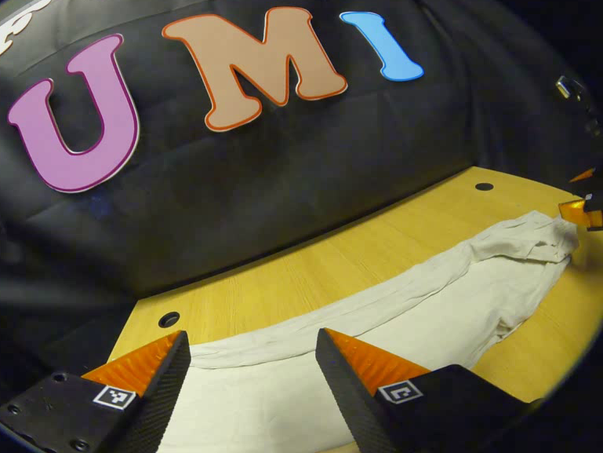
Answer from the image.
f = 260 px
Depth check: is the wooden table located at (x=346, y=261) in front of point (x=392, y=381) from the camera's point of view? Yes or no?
No
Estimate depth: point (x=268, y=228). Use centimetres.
Roughly 53.6 cm
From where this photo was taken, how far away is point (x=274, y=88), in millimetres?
Roughly 405 mm
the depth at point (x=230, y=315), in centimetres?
Roughly 40.9 cm
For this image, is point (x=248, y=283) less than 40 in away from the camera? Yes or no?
Yes
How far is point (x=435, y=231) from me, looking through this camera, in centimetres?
Roughly 46.2 cm
